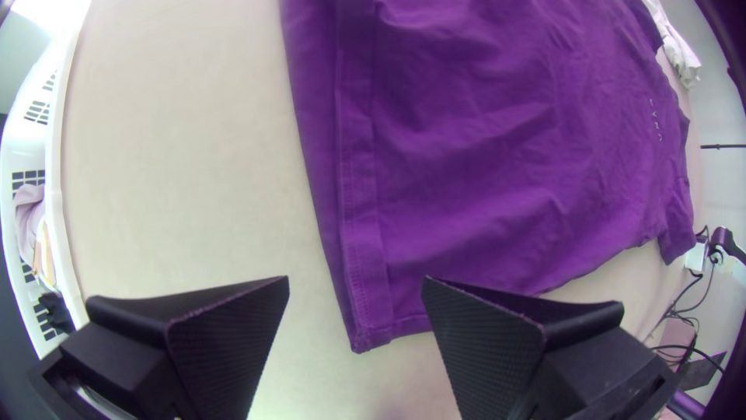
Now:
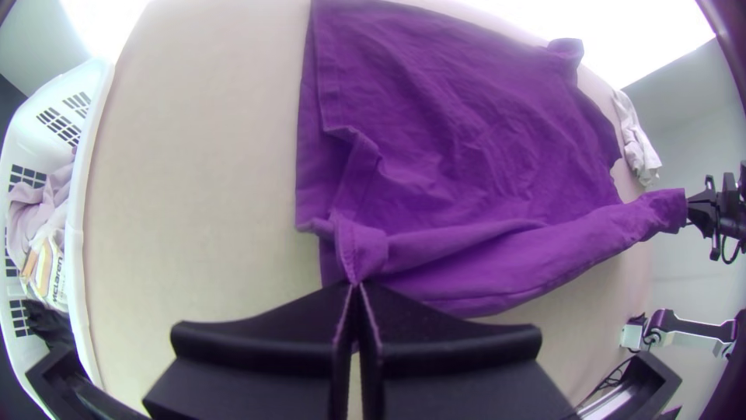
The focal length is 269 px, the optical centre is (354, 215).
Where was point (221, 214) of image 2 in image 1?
[190, 106]
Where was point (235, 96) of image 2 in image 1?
out of view
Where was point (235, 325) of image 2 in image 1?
on the gripper
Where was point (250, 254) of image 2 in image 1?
[228, 145]
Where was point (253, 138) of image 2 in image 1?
[223, 16]
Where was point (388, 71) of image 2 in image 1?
out of view
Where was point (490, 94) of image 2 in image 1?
out of view
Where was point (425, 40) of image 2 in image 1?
out of view
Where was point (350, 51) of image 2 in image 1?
out of view
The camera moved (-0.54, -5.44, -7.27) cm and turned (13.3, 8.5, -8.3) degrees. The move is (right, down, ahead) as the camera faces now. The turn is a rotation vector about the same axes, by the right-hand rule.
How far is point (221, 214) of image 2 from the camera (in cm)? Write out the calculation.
Same point in image 1: (190, 106)
Lens distortion: too large to triangulate
Depth by eye ~ 21.4 cm
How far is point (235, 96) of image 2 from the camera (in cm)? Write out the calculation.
Same point in image 1: out of view, so can't triangulate
Depth by eye ~ 23.1 cm
